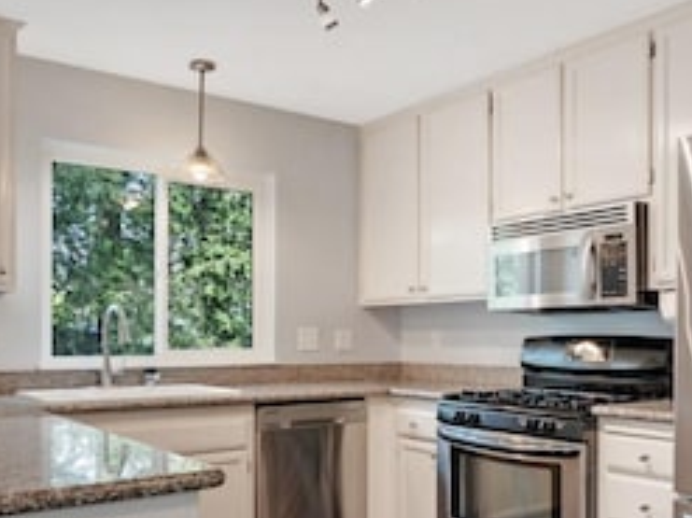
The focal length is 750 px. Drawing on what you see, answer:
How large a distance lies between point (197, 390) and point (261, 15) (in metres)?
1.58

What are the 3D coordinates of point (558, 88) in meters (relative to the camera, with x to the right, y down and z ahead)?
(0.91, -0.71, 3.34)

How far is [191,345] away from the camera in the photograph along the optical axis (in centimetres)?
385

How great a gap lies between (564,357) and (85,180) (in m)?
2.39

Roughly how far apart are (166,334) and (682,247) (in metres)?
2.45

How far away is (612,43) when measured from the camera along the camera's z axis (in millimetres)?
3132

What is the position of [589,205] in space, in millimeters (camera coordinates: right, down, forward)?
(998, -198, 3133)

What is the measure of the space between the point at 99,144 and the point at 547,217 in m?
2.10

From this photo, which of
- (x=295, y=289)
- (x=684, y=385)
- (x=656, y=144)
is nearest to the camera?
(x=684, y=385)

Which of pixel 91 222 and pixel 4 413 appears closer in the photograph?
pixel 4 413

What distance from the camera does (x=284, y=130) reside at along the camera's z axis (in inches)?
167

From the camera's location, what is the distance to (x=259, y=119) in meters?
4.16

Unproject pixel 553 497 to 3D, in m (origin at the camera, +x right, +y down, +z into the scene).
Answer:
(0.79, 0.92, 2.77)

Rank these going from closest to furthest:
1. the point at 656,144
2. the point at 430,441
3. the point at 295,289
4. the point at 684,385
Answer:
1. the point at 684,385
2. the point at 656,144
3. the point at 430,441
4. the point at 295,289

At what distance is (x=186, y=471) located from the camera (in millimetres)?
1379

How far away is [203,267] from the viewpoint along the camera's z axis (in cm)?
396

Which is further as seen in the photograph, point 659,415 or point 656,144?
point 656,144

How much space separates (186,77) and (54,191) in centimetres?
83

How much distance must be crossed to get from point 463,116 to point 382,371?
60.9 inches

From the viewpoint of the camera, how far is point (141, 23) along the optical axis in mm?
3114

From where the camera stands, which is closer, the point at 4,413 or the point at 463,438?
the point at 4,413

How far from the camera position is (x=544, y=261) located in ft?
10.7

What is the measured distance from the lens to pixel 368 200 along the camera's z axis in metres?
4.43
